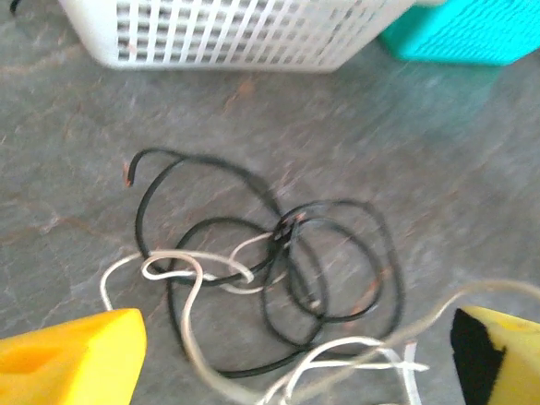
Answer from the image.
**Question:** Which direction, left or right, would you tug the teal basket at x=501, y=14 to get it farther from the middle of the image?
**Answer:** right

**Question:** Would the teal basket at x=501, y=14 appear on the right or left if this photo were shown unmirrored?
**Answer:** right

